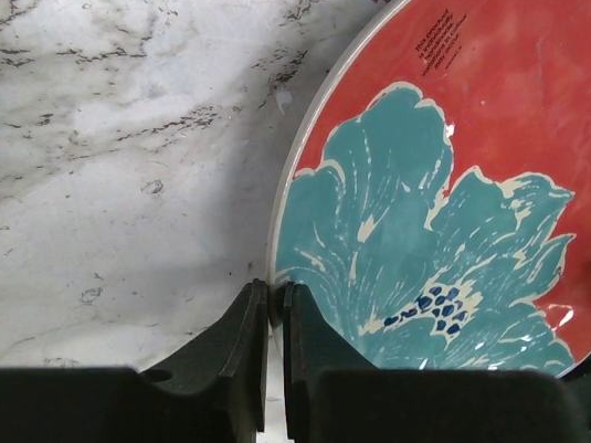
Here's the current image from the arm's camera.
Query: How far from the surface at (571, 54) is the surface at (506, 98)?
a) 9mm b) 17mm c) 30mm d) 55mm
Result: c)
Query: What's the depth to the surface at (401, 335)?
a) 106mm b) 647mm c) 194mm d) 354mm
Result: c)
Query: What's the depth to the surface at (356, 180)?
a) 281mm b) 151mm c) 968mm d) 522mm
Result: b)
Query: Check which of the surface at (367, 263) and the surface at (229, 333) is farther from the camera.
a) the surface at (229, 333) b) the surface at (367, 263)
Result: b)
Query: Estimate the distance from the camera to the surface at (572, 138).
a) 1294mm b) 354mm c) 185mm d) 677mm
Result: c)
